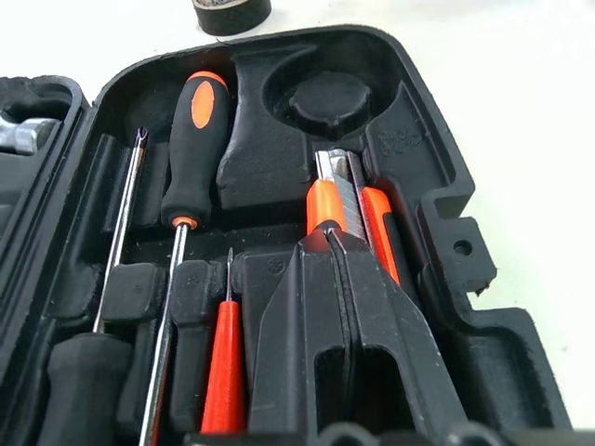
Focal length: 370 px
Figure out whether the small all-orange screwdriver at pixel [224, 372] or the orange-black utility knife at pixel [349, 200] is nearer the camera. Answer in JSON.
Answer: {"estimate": "small all-orange screwdriver"}
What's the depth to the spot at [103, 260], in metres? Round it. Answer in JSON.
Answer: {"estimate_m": 0.13}
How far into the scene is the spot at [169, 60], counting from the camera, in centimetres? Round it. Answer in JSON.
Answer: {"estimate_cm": 18}
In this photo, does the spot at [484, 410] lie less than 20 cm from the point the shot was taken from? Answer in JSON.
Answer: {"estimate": true}
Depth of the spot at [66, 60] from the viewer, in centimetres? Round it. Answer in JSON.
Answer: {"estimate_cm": 24}
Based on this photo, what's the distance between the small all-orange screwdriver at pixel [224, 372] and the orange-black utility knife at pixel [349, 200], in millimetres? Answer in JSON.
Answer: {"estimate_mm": 63}
